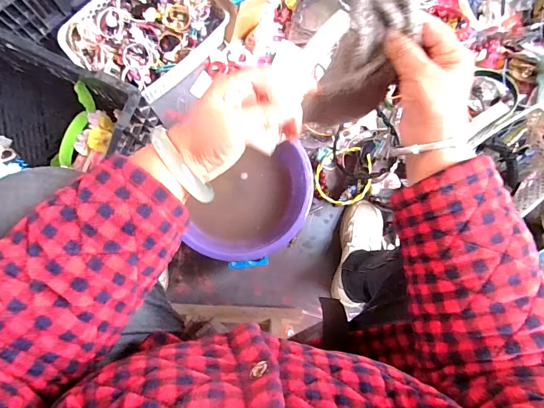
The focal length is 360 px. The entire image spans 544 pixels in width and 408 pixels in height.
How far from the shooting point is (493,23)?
84.7 cm

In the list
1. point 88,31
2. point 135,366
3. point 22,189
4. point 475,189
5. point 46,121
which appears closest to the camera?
point 135,366

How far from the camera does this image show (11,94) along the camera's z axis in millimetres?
767

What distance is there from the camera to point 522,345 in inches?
10.37

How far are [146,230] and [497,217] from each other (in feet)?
0.910

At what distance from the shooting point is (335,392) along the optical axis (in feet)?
0.782

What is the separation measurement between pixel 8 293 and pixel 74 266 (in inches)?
1.62

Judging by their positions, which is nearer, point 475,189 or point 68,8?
point 475,189

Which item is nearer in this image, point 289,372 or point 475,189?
point 289,372

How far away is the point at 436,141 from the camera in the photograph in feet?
0.960

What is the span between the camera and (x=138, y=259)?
0.282m

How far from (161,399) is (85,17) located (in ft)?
2.445

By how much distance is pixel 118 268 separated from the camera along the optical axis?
27.4 cm

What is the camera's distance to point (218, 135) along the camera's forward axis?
0.273 m

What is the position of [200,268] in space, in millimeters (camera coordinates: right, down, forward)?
(-154, 142, 790)

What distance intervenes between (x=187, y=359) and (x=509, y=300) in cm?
24.8

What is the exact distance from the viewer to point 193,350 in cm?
27.8

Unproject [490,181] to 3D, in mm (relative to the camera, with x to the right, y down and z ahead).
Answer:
(178, -18, 286)

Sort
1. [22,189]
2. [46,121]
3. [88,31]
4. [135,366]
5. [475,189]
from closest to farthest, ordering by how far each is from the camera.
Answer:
[135,366] → [475,189] → [22,189] → [88,31] → [46,121]

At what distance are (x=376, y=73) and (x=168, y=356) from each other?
0.967ft

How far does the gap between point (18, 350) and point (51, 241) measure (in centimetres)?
7.3

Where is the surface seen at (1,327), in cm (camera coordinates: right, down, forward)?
(-17.4, 8.0, 23.8)

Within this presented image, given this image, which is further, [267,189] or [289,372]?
[267,189]
